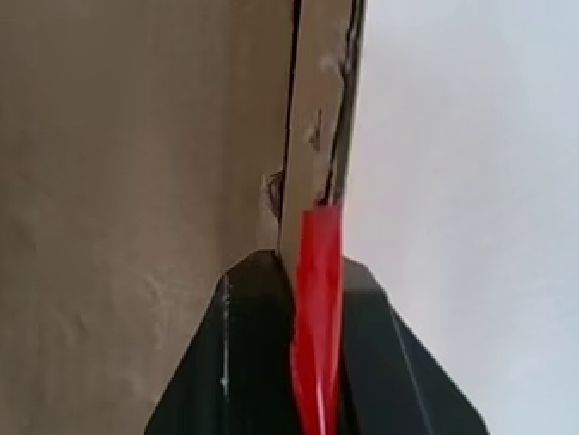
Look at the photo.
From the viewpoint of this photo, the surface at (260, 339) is 7 centimetres away.
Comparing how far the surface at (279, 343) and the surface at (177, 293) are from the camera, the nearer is the surface at (279, 343).
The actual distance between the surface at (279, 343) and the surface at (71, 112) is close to 6 centimetres.
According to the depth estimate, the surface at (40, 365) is 12 centimetres from the camera.
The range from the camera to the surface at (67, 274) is 12 centimetres.
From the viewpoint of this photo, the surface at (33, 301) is 12 centimetres away.
